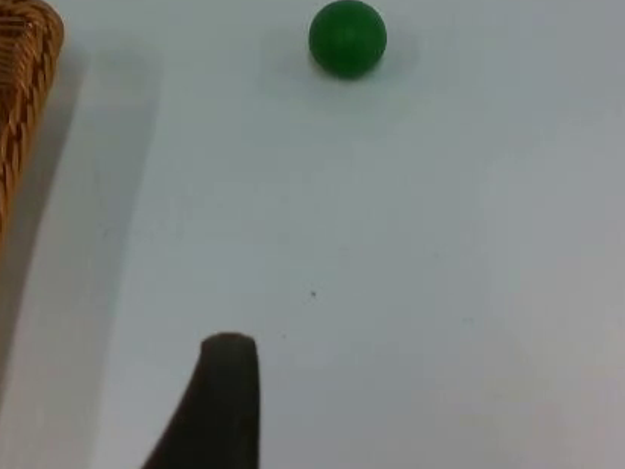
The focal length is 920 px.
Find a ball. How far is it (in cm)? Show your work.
Location: (349, 38)
Endpoints: (308, 39), (386, 39)
Apparent span = 386 - 308 = 78 px
Real span: about 4.3 cm
Depth = focal length * real span / apparent span = 920 * 4.3 / 78 = 50.7 cm
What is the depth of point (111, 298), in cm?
45.5
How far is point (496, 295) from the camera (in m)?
0.440
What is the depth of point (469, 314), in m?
0.434
